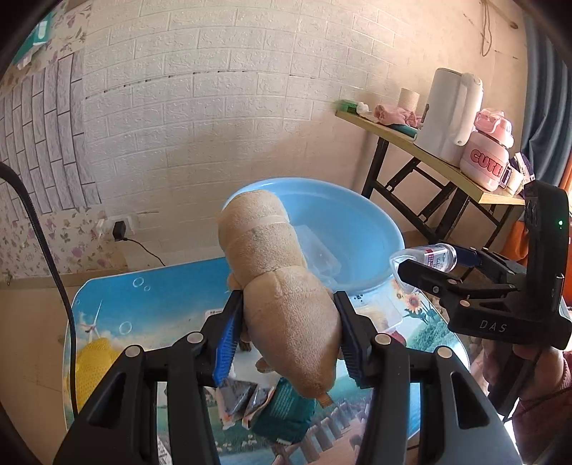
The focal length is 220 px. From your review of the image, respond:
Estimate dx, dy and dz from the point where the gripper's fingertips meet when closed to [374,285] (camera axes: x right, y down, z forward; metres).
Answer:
(0.091, 0.014, 0.081)

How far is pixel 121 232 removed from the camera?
64.6 centimetres

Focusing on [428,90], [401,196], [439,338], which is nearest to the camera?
[439,338]

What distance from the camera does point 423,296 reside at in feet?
1.066

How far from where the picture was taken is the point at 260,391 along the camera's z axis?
0.176 m

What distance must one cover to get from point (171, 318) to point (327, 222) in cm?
30.6

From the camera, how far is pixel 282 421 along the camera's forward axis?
0.164 metres

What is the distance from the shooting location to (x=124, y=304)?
0.246 meters

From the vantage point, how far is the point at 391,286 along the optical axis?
13.35 inches

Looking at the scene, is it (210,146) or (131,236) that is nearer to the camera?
(210,146)

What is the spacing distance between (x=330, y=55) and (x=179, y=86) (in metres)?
0.492

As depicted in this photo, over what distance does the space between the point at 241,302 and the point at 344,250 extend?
0.301 meters

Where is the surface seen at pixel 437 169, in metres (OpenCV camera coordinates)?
(0.320, -0.149, 0.372)

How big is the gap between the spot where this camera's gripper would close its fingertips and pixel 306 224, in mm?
285

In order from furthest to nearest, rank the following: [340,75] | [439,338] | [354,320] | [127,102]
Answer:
[340,75], [127,102], [439,338], [354,320]

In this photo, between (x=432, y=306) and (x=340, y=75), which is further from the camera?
(x=340, y=75)

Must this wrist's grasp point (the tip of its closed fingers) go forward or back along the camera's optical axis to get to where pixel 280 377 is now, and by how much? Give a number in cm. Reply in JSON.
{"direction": "forward", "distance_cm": 8.1}

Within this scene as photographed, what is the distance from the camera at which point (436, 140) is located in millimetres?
358

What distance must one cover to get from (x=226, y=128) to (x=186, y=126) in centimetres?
12.9

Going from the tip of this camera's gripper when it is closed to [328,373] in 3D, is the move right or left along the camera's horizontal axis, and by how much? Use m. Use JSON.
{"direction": "right", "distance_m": 0.017}

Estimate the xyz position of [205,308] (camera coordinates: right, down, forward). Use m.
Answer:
(-0.110, 0.094, 0.270)

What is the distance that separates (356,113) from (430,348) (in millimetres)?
715

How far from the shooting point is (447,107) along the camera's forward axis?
0.306 meters

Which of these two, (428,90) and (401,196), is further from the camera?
(401,196)

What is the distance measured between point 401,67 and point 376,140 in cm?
36.0

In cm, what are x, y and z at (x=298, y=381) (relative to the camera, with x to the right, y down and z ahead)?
(0.4, 5.8, 7.6)

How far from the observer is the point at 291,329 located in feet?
0.272
